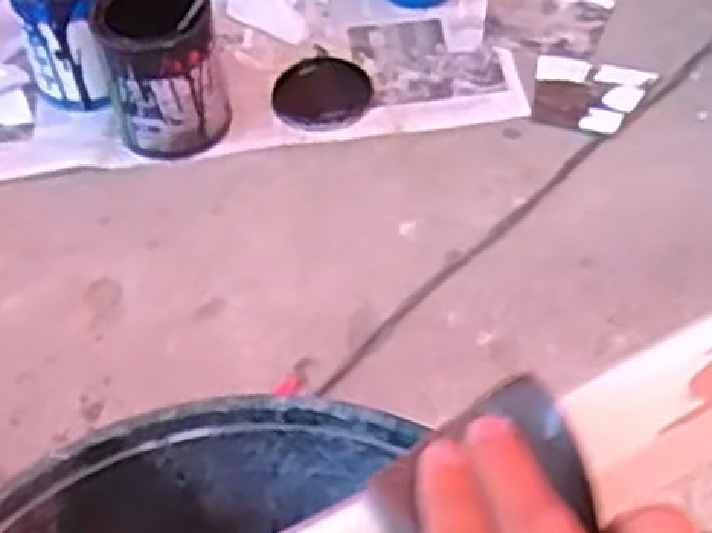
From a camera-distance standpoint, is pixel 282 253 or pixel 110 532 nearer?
pixel 110 532

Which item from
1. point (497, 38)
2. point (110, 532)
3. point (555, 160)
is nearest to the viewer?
point (110, 532)

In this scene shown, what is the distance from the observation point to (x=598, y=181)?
1000 mm

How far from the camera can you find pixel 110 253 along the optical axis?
1.01 m

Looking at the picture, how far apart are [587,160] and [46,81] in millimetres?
510

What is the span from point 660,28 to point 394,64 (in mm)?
261

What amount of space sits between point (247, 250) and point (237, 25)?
1.002 feet

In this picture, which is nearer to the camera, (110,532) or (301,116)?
(110,532)

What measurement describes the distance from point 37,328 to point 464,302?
0.35 m

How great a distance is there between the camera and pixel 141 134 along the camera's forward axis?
1051 mm

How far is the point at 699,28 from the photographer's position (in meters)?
1.14

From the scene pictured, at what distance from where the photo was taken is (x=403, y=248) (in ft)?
3.18

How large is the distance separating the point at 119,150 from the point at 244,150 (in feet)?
0.39

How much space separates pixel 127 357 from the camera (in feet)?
3.03

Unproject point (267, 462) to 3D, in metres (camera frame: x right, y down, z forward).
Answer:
(-0.040, 0.089, 0.529)

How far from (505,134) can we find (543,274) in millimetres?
184

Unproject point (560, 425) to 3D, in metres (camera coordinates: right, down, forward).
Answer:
(0.062, 0.048, 0.353)

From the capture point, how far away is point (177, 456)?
0.52m

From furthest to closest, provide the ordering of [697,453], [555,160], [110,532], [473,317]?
1. [555,160]
2. [473,317]
3. [110,532]
4. [697,453]

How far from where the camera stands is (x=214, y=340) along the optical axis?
0.93m

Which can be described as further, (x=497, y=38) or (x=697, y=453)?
(x=497, y=38)

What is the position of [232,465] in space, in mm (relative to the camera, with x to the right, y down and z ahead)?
(-56, 91, 530)

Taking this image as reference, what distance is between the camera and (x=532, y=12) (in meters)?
1.17
